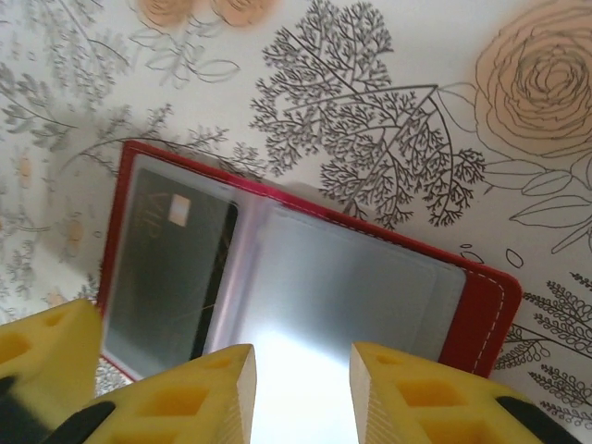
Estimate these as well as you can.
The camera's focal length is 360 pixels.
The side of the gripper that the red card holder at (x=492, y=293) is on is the right.
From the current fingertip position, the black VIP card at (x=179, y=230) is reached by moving 5.0 centimetres to the left, 0.4 centimetres up and 6.7 centimetres forward.
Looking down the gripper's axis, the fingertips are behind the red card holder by 1.1 centimetres.
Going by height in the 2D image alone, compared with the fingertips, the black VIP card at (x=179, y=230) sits higher.
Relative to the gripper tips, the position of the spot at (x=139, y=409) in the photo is lower.
